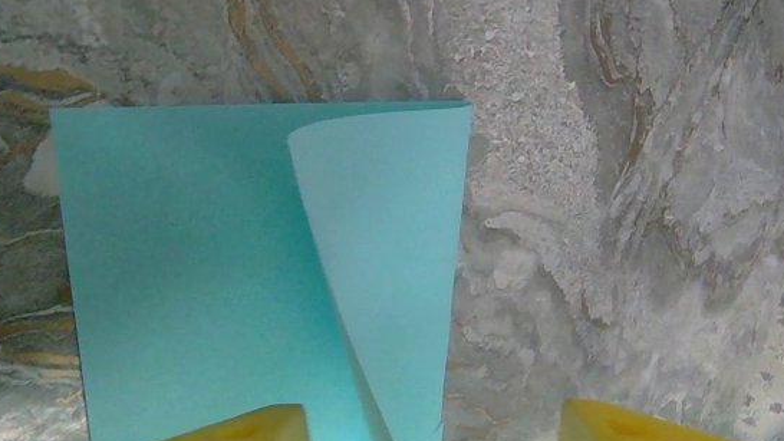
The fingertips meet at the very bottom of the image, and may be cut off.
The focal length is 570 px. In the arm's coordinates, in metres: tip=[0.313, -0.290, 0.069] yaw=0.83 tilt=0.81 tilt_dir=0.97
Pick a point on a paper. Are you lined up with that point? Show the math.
Paper: at (216, 315)
Spot straight below the gripper: (269, 323)
Error right in the picture ~ -0.011 m
Error up in the picture ~ 0.006 m
Picture right, in the arm's axes = (cos(yaw), sin(yaw)) = (cos(0.83), sin(0.83)) = (0.675, 0.738)
Picture up, in the arm's axes = (-sin(yaw), cos(yaw)) = (-0.738, 0.675)
Move = error right * picture right + error up * picture up = -0.011 * (0.675, 0.738) + 0.006 * (-0.738, 0.675) = (-0.012, -0.004) m
New position = tip + move = (0.313, -0.290) + (-0.012, -0.004) = (0.301, -0.294) m
Distance to move = sqrt((-0.012)**2 + (-0.004)**2) = 0.013 m
Lined up (within 0.02 m)? 0.013 < 0.02, so yes
